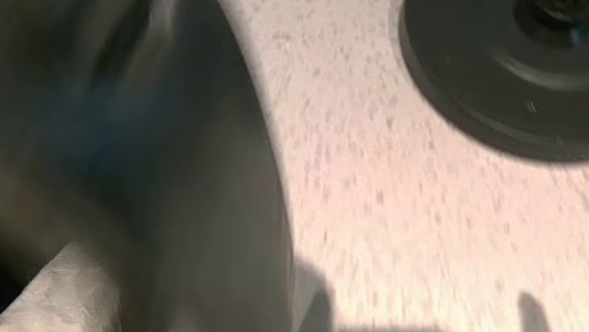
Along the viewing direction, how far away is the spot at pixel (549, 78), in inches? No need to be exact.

12 inches.

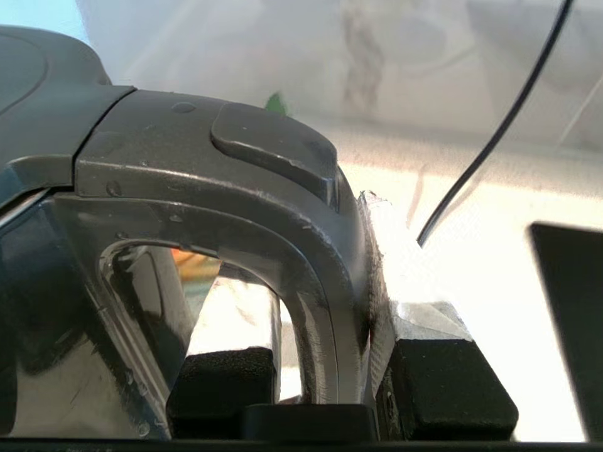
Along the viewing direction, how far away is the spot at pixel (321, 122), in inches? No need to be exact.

17 inches.

